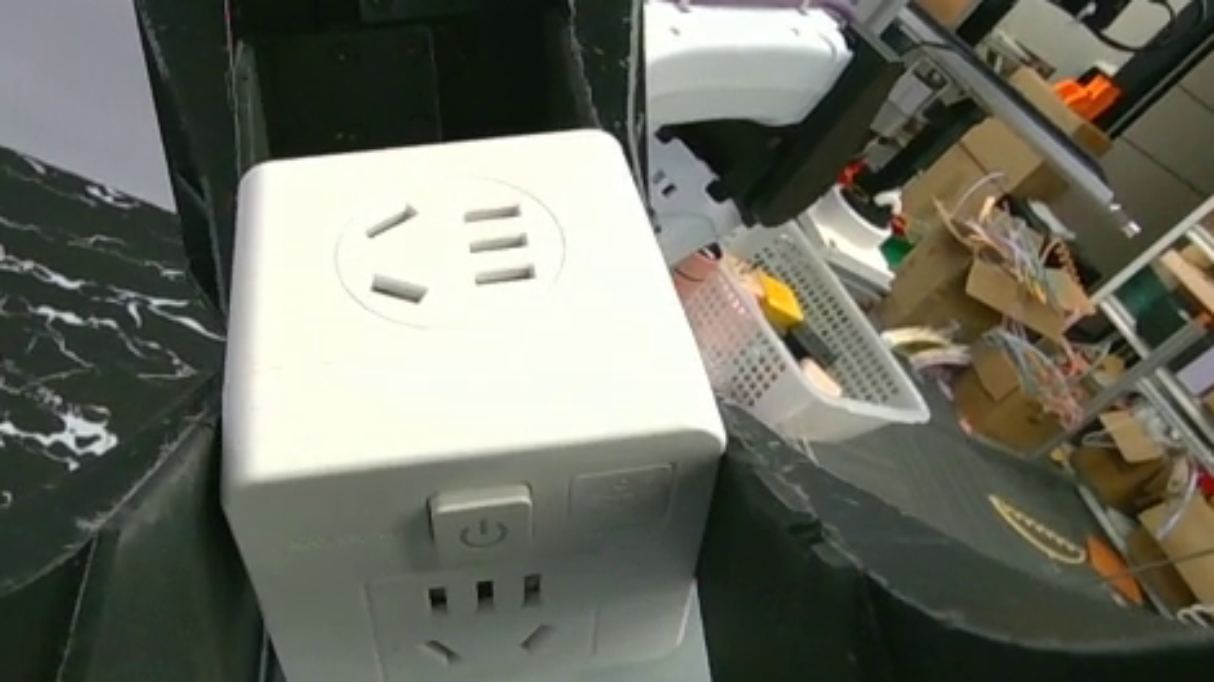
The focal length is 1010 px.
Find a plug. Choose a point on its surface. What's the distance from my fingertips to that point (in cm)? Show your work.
Where the fingertips would meet: at (479, 409), depth ~ 14.9 cm
Plug: at (466, 399), depth ~ 11.6 cm
Forward = object depth - fingertip depth = 11.6 - 14.9 = -3.3 cm
Right of the fingertips ~ -0.1 cm
Down from the fingertips ~ -0.5 cm
Straight-line distance = sqrt(forward**2 + right**2 + down**2) = sqrt((-3.3)**2 + (-0.1)**2 + (-0.5)**2) = 3.3 cm
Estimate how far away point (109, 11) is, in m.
0.76
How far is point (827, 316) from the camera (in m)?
1.20
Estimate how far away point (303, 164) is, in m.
0.15
